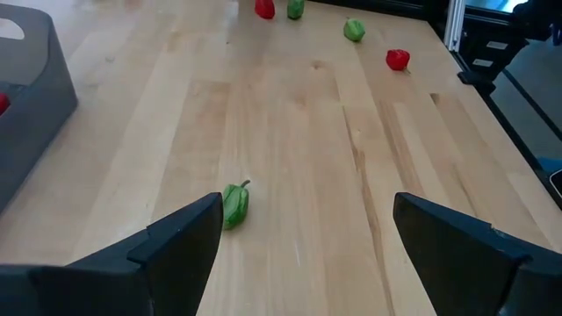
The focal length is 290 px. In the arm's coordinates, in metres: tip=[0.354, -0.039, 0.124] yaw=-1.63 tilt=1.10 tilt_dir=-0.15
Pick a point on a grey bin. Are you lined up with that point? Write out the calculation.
Grey bin: at (36, 82)
Going straight down, the gripper lands at: (267, 306)
Gap right in the image: about -0.198 m
Gap up in the image: about 0.137 m
Image right, in the arm's axes = (cos(yaw), sin(yaw)) = (cos(-1.63), sin(-1.63)) = (-0.059, -0.998)
Image up, in the arm's axes = (-sin(yaw), cos(yaw)) = (0.998, -0.059)
Move = gap right * image right + gap up * image up = -0.198 * (-0.059, -0.998) + 0.137 * (0.998, -0.059) = (0.148, 0.190) m
New position = tip + move = (0.354, -0.039) + (0.148, 0.190) = (0.502, 0.151) m
Distance to move = sqrt(0.148^2 + 0.190^2) = 0.241 m
Lined up (within 0.02 m)? 0.241 >= 0.02, so no
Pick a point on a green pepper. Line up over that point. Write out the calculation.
Green pepper: at (234, 196)
Going straight down, the gripper lands at: (267, 306)
Gap right in the image: about -0.032 m
Gap up in the image: about 0.074 m
Image right, in the arm's axes = (cos(yaw), sin(yaw)) = (cos(-1.63), sin(-1.63)) = (-0.059, -0.998)
Image up, in the arm's axes = (-sin(yaw), cos(yaw)) = (0.998, -0.059)
Move = gap right * image right + gap up * image up = -0.032 * (-0.059, -0.998) + 0.074 * (0.998, -0.059) = (0.076, 0.028) m
New position = tip + move = (0.354, -0.039) + (0.076, 0.028) = (0.430, -0.011) m
Distance to move = sqrt(0.076^2 + 0.028^2) = 0.081 m
Lined up before the move (within 0.02 m)? 0.081 >= 0.02, so no
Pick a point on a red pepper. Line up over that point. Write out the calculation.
Red pepper: at (397, 55)
Going straight down, the gripper lands at: (267, 306)
Gap right in the image: about 0.178 m
Gap up in the image: about 0.345 m
Image right, in the arm's axes = (cos(yaw), sin(yaw)) = (cos(-1.63), sin(-1.63)) = (-0.059, -0.998)
Image up, in the arm's axes = (-sin(yaw), cos(yaw)) = (0.998, -0.059)
Move = gap right * image right + gap up * image up = 0.178 * (-0.059, -0.998) + 0.345 * (0.998, -0.059) = (0.334, -0.198) m
New position = tip + move = (0.354, -0.039) + (0.334, -0.198) = (0.688, -0.237) m
Distance to move = sqrt(0.334^2 + (-0.198)^2) = 0.388 m
Lined up before the move (within 0.02 m)? 0.388 >= 0.02, so no
